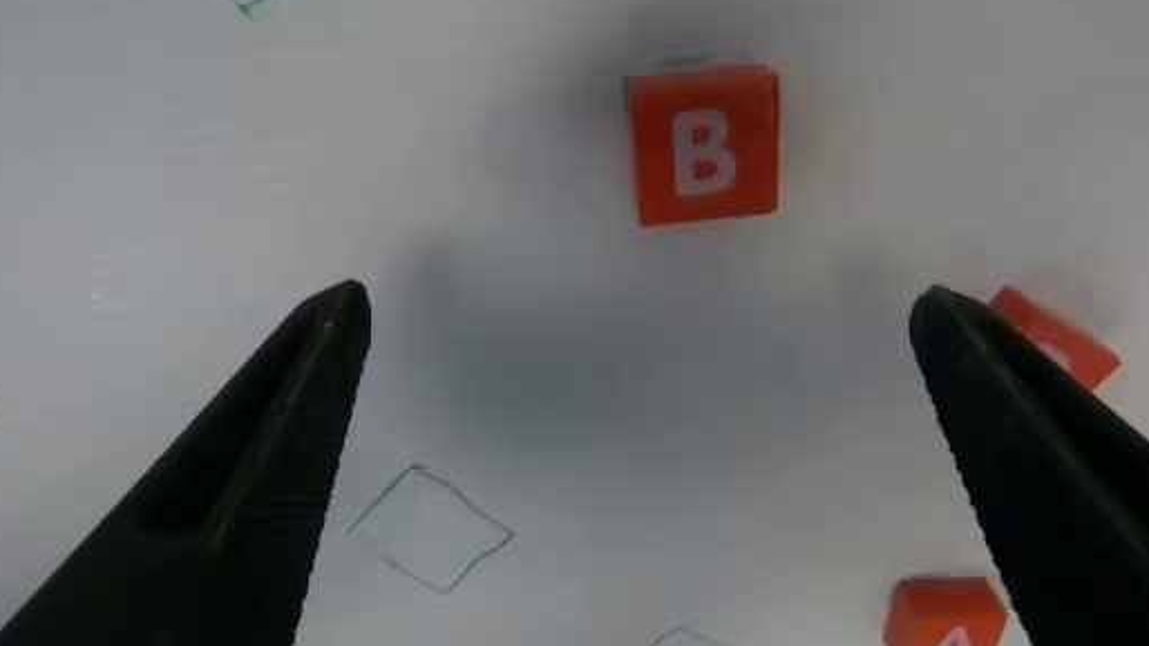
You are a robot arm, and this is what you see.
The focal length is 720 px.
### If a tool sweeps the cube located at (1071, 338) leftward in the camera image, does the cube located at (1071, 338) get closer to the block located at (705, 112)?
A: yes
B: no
A

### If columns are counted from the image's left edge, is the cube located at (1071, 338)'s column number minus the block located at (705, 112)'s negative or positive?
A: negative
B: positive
B

